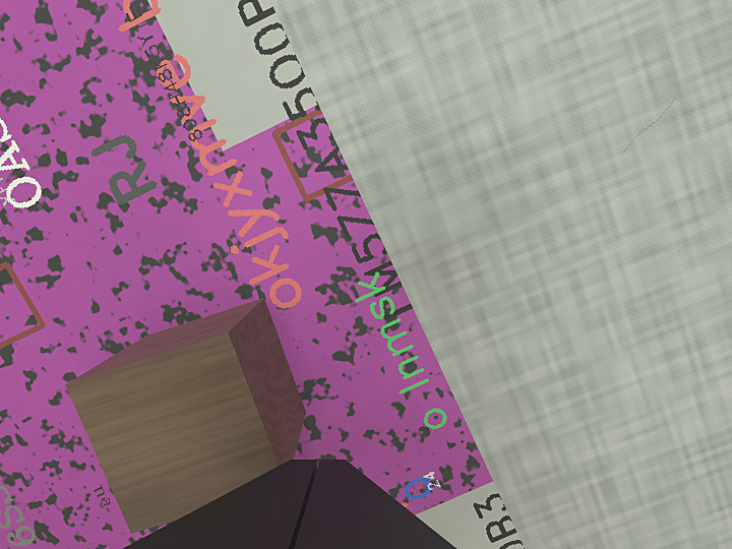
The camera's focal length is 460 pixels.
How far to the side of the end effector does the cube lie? Left 3 cm
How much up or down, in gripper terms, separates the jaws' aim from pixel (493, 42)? Up 11 cm
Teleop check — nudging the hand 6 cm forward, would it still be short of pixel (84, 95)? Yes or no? No
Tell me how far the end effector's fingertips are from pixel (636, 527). 12 cm
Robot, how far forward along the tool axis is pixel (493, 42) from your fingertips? 4 cm
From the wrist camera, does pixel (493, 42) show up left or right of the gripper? Right
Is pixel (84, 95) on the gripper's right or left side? Left
